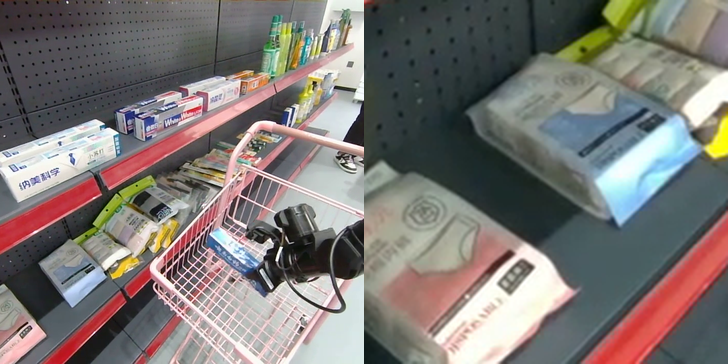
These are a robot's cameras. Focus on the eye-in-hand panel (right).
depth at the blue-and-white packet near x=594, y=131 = 61.8 cm.
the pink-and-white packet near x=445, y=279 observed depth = 52.6 cm.
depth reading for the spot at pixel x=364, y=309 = 53.2 cm.
